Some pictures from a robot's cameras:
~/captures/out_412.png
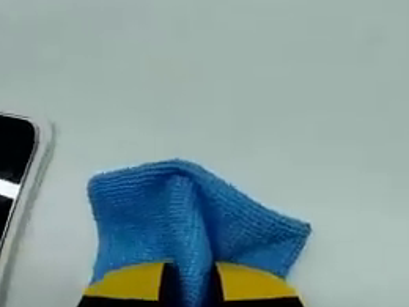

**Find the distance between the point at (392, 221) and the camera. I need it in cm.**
13.7 cm.

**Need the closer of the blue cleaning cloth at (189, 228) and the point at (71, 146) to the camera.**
The blue cleaning cloth at (189, 228).

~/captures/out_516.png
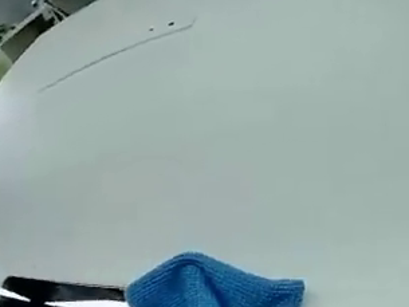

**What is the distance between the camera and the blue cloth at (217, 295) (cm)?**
10.5 cm.

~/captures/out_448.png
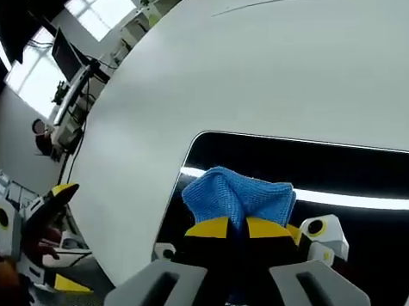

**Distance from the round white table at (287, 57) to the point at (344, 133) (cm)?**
13.0 cm.

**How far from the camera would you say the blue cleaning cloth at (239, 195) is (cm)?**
11.6 cm.

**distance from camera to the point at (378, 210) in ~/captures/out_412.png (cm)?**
14.0 cm.

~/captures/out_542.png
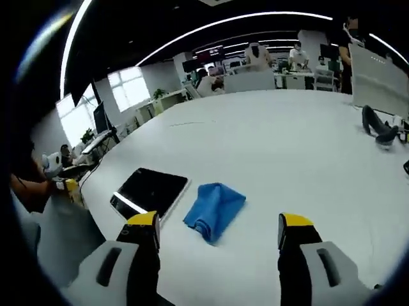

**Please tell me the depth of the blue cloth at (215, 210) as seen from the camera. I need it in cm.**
18.9 cm.

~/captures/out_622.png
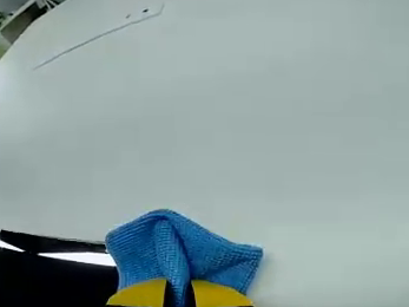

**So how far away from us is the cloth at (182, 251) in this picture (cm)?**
11.0 cm.

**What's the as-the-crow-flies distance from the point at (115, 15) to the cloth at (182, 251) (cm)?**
46.2 cm.

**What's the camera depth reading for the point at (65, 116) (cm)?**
26.3 cm.

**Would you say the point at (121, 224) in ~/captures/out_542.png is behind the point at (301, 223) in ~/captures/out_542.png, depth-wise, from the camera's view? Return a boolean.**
True

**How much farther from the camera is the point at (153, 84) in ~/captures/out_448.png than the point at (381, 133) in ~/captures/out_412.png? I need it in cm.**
19.3 cm.

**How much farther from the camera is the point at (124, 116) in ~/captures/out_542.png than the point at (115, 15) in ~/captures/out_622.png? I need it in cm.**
374.3 cm.

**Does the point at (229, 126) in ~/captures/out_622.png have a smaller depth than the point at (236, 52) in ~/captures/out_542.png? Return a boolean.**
True

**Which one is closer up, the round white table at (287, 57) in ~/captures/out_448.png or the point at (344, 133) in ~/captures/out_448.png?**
The point at (344, 133) in ~/captures/out_448.png.

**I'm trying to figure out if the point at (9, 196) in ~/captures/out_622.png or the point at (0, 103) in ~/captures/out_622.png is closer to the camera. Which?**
The point at (9, 196) in ~/captures/out_622.png.

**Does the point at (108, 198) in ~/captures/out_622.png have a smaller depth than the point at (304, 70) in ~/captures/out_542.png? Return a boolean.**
True

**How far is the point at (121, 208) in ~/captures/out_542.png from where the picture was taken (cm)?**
26.4 cm.

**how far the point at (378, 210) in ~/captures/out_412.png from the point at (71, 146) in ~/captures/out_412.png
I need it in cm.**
15.8 cm.

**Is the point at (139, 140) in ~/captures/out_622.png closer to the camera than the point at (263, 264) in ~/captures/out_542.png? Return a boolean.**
False

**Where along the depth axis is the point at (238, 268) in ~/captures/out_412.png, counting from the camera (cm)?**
10.9 cm.

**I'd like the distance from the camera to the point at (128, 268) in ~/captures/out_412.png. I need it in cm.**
10.4 cm.

